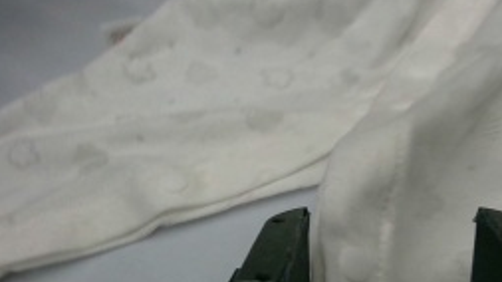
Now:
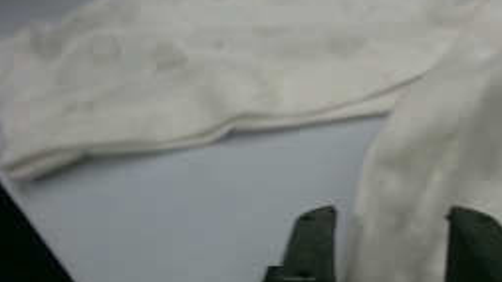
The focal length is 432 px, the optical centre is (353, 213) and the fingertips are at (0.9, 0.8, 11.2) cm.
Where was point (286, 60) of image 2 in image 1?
[207, 145]
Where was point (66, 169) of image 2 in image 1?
out of view
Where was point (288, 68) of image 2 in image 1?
[210, 153]
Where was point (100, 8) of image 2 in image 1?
[15, 111]
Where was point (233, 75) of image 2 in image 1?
[155, 167]
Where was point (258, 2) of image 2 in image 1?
[178, 84]
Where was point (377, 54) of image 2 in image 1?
[297, 127]
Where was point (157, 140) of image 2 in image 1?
[83, 245]
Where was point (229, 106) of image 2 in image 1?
[154, 200]
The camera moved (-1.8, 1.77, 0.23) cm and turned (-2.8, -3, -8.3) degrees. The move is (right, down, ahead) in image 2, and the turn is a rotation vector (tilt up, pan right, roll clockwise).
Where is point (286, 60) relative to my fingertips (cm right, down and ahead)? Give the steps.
Same point in image 1: (207, 145)
Lens distortion: small
With the camera's turn undone = (207, 145) rotated by (2.8, 3, 8.3) degrees = (243, 106)
Disparity in y = 106 - 60 = 46 px
Pixels from centre = 106 - 213 = -107 px
Depth = (focal length × move down - pixels from centre × move ahead) / disparity = (432 × 1.77 - (-107) × 0.23) / 46 = (764.64 - (-24.61)) / 46 = 789.25 / 46 = 17.2 cm
Right of the camera = (x - centre x) × depth / focal length = (286 - 353) × 17.2 / 432 = -2.7 cm
Down from the camera = (y - centre y) × depth / focal length = (60 - 213) × 17.2 / 432 = -6.1 cm
From the fingertips = (right, down, depth) - fingertips = (-2.7, -6.1, 17.2) - (0.9, 0.8, 11.2) = (-3.6, -6.9, 6.0) cm
Would closing now pinch that exact spot? no
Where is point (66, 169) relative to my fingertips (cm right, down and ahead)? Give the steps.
Same point in image 1: out of view, so can't triangulate
Depth by eye ≈ 15.7 cm
Right of the camera = (x - centre x) × depth / focal length = (66 - 353) × 15.7 / 432 = -10.4 cm
Down from the camera = (y - centre y) × depth / focal length = (169 - 213) × 15.7 / 432 = -1.6 cm
From the fingertips = (right, down, depth) - fingertips = (-10.4, -1.6, 15.7) - (0.9, 0.8, 11.2) = (-11.3, -2.4, 4.5) cm
Would closing now pinch that exact spot? no
